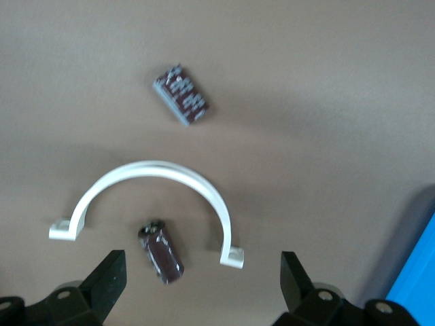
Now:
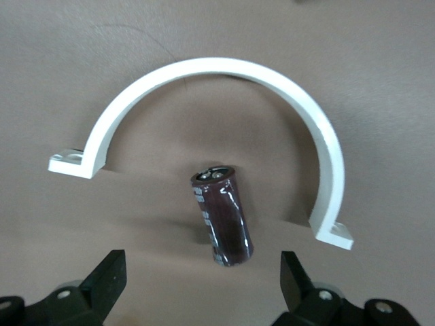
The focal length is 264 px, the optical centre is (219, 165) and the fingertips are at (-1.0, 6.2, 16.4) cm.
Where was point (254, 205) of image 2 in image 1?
[184, 241]
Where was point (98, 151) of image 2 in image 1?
[79, 219]
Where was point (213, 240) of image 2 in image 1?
[156, 270]
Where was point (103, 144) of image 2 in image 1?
[82, 214]
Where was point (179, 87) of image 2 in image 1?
[128, 181]
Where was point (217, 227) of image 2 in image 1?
[158, 260]
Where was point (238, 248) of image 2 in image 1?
[172, 272]
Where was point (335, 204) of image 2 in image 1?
[228, 241]
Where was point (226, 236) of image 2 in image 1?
[164, 265]
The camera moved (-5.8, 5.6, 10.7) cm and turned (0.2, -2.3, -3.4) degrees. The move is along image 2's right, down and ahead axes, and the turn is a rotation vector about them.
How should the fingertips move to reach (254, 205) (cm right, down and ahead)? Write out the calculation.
In image 1: (184, 241)
Lens distortion: small
Without the rotation = (184, 241) rotated by (-0.2, 2.3, 3.4) degrees = (190, 240)
Parallax in x = 190 - 254 = -64 px
Pixels from centre = 190 - 219 = -29 px
Depth = (focal length × move right - pixels from centre × move ahead) / parallax = (264 × (-5.8) - (-29) × 10.7) / (-64) = (-1531.2 - (-310.3)) / (-64) = -1220.9 / (-64) = 19.1 cm
Right of the camera = (x - centre x) × depth / focal length = (254 - 219) × 19.1 / 264 = 2.5 cm
Down from the camera = (y - centre y) × depth / focal length = (205 - 165) × 19.1 / 264 = 2.9 cm
From the fingertips = (right, down, depth) - fingertips = (2.5, 2.9, 19.1) - (-1.0, 6.2, 16.4) = (3.5, -3.3, 2.7) cm
If I closed now, would that point be between the fingertips? no
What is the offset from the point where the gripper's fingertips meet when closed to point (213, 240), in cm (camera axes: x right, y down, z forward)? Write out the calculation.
In image 1: (156, 270)
Lens distortion: small
Without the rotation = (156, 270) rotated by (-0.2, 2.3, 3.4) degrees = (161, 267)
Parallax in x = 161 - 213 = -52 px
Pixels from centre = 161 - 219 = -58 px
Depth = (focal length × move right - pixels from centre × move ahead) / parallax = (264 × (-5.8) - (-58) × 10.7) / (-52) = (-1531.2 - (-620.6)) / (-52) = -910.6 / (-52) = 17.5 cm
Right of the camera = (x - centre x) × depth / focal length = (213 - 219) × 17.5 / 264 = -0.4 cm
Down from the camera = (y - centre y) × depth / focal length = (240 - 165) × 17.5 / 264 = 5.0 cm
From the fingertips = (right, down, depth) - fingertips = (-0.4, 5.0, 17.5) - (-1.0, 6.2, 16.4) = (0.6, -1.2, 1.1) cm
If I closed now, would that point be between the fingertips? maybe
